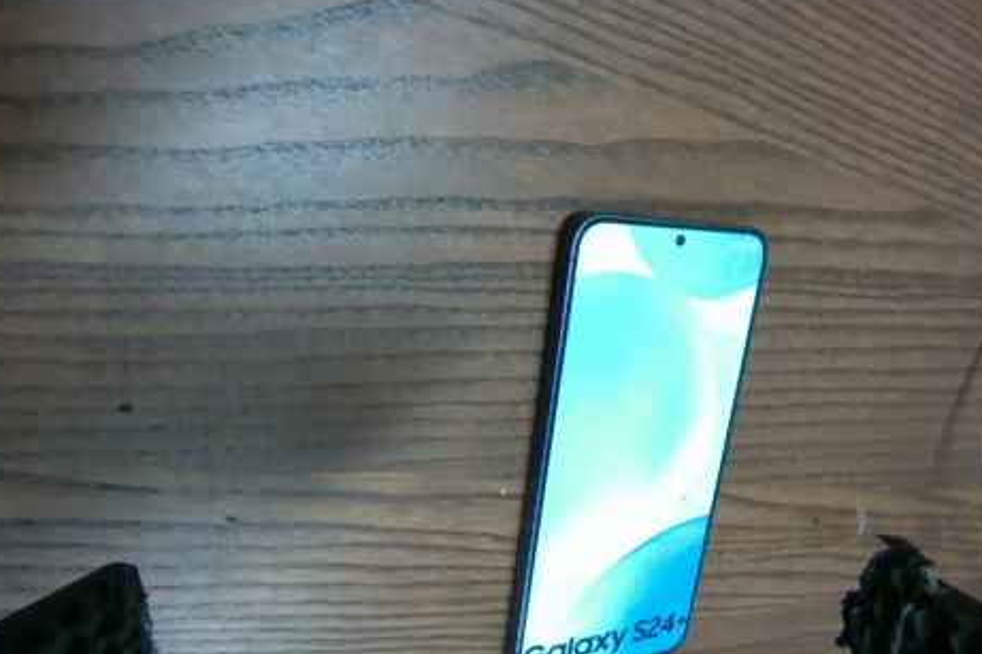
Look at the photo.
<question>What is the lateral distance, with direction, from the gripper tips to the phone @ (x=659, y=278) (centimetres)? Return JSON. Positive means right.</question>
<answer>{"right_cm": 5}</answer>
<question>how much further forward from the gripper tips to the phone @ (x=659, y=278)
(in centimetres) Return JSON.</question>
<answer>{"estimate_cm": 12}</answer>
